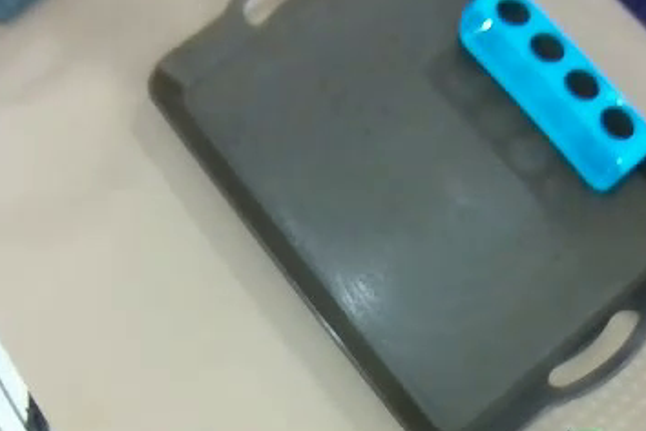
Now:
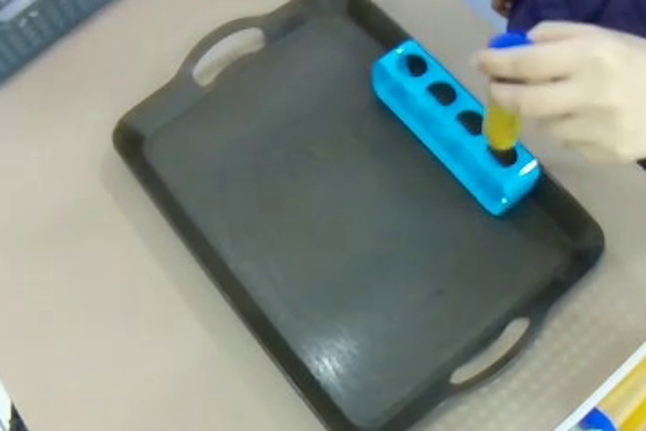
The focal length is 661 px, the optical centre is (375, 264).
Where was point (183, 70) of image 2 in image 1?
[231, 7]
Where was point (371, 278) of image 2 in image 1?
[460, 260]
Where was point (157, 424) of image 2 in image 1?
[208, 428]
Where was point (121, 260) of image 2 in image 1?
[160, 232]
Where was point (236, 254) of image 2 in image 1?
[300, 228]
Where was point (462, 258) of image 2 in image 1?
[562, 239]
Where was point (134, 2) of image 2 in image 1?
out of view
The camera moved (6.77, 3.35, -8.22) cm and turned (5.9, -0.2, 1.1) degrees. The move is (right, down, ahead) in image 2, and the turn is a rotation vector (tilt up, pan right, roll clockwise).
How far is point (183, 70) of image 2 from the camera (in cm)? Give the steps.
In image 1: (231, 7)
Lens distortion: too large to triangulate
Estimated depth ≈ 60.4 cm
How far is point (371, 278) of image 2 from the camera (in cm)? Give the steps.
In image 1: (460, 260)
Lens distortion: small
Corrected for the turn = (460, 260) rotated by (-5.9, 0.2, -1.1) degrees = (463, 327)
Parallax in x = 463 − 371 = 92 px
Pixels from centre = 463 − 375 = 88 px
Depth = (focal length × move right − pixels from centre × move ahead) / parallax = (661 × 6.77 − 88 × (-8.22)) / 92 = (4474.97 − (-723.36)) / 92 = 5198.33 / 92 = 56.5 cm
